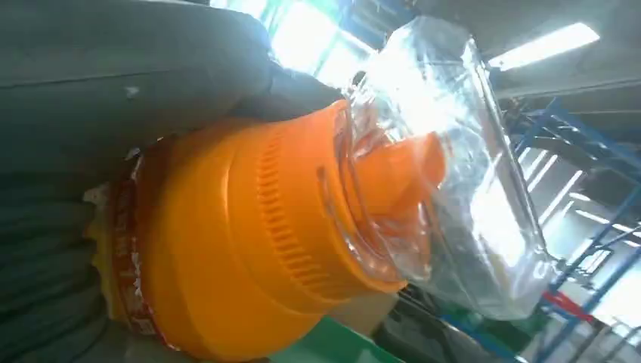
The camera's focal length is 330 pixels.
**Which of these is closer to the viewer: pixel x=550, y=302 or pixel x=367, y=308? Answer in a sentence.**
The nearer one is pixel x=367, y=308.

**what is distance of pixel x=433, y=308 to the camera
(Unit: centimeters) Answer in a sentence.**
The depth is 92.6 cm.

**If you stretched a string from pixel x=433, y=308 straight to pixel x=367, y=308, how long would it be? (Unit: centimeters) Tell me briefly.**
Roughly 36.1 cm.

